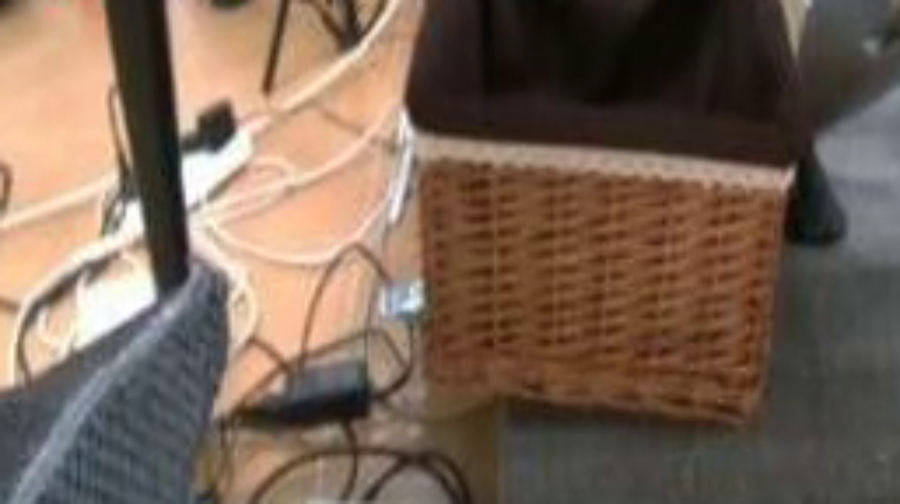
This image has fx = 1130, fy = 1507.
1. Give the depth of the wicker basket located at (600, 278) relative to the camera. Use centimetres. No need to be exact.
94 cm
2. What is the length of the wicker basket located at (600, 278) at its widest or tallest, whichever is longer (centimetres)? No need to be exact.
29 cm
